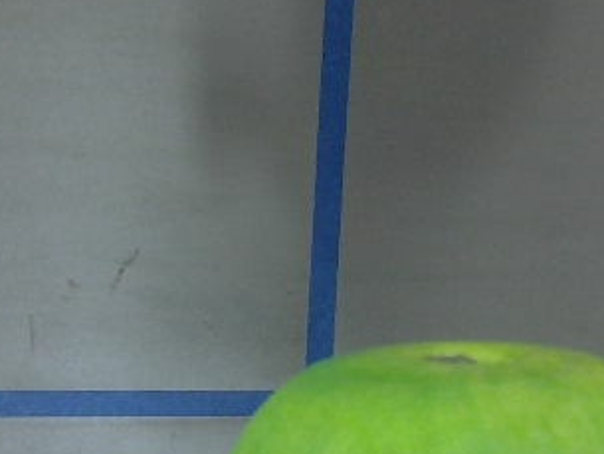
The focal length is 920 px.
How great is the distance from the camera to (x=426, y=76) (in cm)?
31.7

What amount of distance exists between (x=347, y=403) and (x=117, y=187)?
7.23 inches

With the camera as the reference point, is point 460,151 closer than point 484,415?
No

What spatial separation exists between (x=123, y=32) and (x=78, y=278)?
3.35 inches

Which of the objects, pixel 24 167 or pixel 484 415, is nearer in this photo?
pixel 484 415

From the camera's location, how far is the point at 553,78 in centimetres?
32.1

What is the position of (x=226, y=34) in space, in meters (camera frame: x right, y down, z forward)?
(-0.025, -0.064, 0.308)

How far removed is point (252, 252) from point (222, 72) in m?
0.064

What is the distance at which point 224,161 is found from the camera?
31.8 cm

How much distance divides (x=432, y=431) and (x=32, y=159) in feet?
0.695

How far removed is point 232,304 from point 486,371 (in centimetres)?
17.9

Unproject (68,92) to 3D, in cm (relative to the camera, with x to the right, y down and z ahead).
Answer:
(-7.6, -4.4, 30.8)

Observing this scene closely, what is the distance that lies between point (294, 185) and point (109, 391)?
0.098 metres

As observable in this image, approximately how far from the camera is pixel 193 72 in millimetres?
310

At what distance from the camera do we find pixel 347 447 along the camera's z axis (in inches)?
5.59

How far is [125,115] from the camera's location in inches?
12.28

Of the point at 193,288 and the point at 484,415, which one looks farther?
the point at 193,288

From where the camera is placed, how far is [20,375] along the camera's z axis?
0.330 metres

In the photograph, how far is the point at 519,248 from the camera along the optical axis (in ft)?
1.102

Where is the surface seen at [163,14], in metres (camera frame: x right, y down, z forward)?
(-0.045, -0.070, 0.305)

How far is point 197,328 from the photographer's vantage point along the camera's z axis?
33.2 cm

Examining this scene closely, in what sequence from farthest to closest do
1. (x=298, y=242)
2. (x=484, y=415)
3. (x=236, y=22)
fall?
(x=298, y=242) → (x=236, y=22) → (x=484, y=415)

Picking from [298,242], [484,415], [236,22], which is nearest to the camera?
[484,415]
